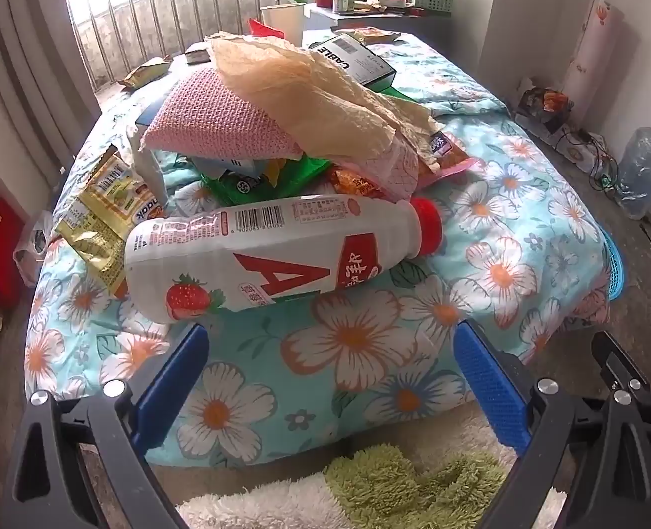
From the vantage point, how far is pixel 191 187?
259mm

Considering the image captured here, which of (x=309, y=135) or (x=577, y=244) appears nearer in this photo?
(x=309, y=135)

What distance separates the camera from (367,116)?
0.17 m

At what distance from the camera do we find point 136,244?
0.15 m

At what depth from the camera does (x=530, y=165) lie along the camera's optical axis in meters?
0.27

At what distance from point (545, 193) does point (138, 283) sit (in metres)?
0.35

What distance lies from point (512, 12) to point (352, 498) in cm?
165.2

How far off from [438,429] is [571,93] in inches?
63.12

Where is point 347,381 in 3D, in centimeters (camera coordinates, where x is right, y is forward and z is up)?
(1.3, 17.2, -7.0)

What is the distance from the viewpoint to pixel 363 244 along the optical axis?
17.4 centimetres

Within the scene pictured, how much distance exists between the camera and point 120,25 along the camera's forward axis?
4.184 ft

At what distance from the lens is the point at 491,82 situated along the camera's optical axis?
1.17 metres

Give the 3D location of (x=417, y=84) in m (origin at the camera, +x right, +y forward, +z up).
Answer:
(0.120, 0.336, 0.232)

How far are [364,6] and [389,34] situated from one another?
73.7cm

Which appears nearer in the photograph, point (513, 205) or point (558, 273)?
point (558, 273)

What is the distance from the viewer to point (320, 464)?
175mm

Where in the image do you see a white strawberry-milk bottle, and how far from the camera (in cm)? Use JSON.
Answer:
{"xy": [270, 257], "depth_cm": 16.1}

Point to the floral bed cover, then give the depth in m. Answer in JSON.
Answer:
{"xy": [380, 337], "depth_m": 0.183}

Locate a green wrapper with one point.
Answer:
(256, 183)

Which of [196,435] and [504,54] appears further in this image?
[504,54]
